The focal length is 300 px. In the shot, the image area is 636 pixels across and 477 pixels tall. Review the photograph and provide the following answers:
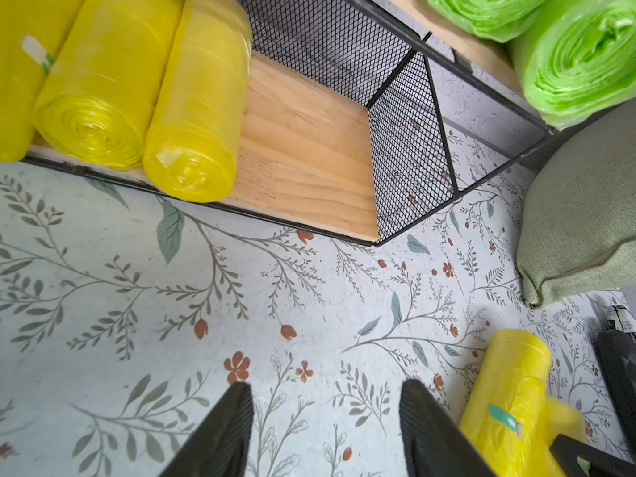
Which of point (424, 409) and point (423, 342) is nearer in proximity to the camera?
point (424, 409)

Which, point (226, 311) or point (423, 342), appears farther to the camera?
point (423, 342)

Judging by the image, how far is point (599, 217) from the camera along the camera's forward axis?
0.310m

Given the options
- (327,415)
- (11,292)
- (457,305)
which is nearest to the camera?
(11,292)

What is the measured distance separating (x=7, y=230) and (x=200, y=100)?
11.2 centimetres

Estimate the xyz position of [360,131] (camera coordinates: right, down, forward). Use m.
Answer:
(0.042, -0.102, 0.296)

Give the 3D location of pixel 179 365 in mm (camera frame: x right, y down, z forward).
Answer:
(-75, 64, 170)

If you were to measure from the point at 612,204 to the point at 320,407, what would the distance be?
35.7 cm

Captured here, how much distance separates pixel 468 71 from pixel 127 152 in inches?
6.88

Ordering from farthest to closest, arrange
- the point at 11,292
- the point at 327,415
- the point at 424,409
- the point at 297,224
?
the point at 297,224, the point at 327,415, the point at 11,292, the point at 424,409

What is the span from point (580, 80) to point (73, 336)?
0.819ft

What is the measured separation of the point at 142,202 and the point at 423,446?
19.0 cm

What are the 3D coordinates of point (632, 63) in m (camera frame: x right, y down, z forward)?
(0.118, -0.062, 0.104)

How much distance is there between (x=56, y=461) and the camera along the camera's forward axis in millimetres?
138

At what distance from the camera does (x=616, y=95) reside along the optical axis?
0.109 m

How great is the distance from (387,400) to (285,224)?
14.3cm

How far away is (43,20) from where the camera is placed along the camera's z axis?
0.151 meters

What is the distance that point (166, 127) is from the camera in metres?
0.154

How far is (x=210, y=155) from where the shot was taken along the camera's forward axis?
0.521 ft

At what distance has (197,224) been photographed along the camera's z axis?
0.662 ft

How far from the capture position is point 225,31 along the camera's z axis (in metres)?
0.193

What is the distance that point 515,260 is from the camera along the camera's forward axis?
37.5 cm
